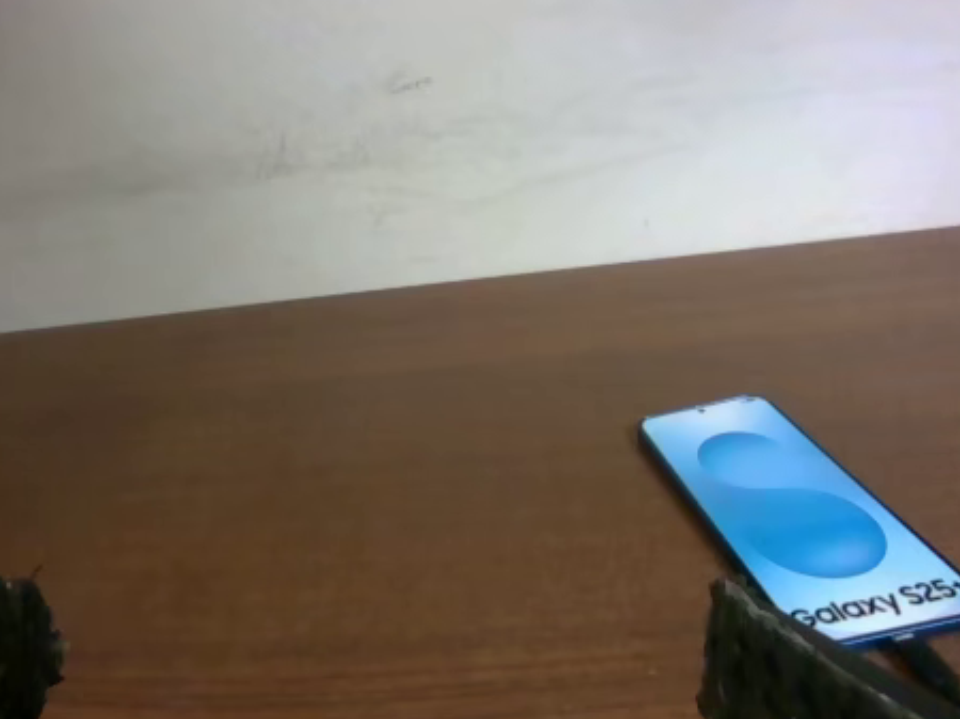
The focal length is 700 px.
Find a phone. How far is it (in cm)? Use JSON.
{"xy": [843, 566], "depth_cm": 28.4}
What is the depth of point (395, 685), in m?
0.279
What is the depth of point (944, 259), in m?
0.518
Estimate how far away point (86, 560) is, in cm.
37.5
